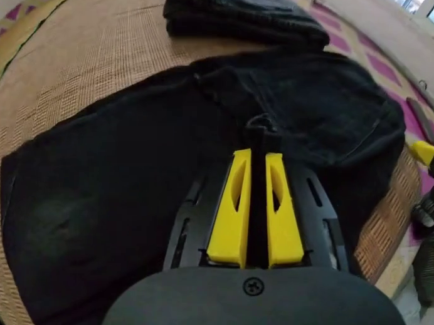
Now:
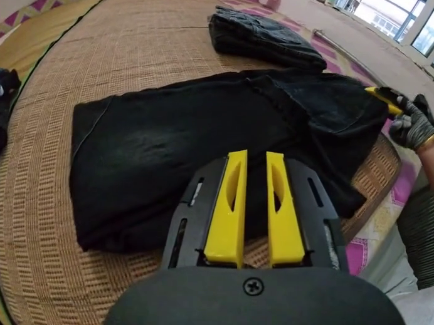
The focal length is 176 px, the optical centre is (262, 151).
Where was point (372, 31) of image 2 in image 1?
out of view
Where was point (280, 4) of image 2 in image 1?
out of view
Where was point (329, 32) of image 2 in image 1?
out of view
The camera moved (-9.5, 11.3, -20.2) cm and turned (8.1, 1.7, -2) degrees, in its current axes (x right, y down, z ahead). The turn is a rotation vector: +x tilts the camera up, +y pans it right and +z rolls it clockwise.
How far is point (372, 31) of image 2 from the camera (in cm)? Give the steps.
Same point in image 1: out of view, so can't triangulate
Depth ≈ 117.8 cm
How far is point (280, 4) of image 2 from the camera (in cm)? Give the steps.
Same point in image 1: out of view, so can't triangulate
Depth ≈ 183.3 cm
